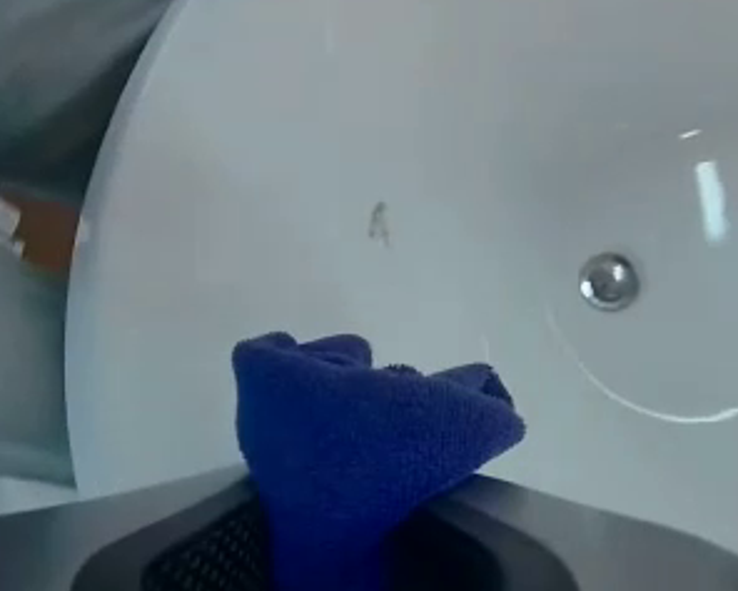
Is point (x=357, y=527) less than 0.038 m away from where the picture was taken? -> no
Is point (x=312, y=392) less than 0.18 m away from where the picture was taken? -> yes
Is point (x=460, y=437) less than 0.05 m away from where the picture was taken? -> no
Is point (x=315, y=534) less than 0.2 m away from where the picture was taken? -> yes
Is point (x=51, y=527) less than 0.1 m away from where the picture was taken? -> yes
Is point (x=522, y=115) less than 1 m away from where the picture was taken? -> yes
